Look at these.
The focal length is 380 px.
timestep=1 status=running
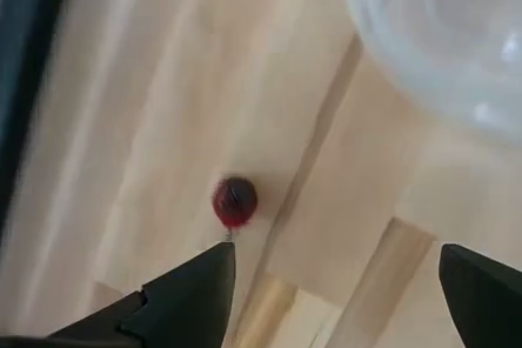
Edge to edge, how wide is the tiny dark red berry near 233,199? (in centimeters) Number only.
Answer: 2.6
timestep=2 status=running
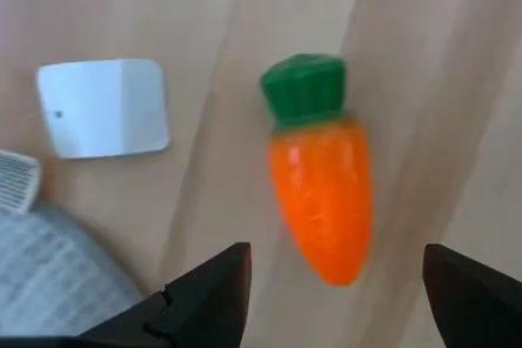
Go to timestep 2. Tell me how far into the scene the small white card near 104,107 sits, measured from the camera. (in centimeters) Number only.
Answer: 14.8
